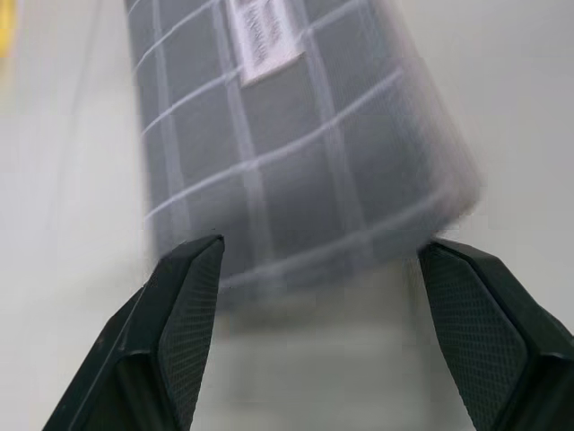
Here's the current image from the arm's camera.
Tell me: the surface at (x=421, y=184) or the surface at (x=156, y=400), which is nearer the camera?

surface at (x=156, y=400)

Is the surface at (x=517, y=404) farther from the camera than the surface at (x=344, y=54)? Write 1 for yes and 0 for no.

0

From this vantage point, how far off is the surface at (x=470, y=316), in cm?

7.3

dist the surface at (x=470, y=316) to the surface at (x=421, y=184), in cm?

3.2

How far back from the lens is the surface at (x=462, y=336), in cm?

7.5

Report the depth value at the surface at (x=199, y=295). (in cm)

7.9

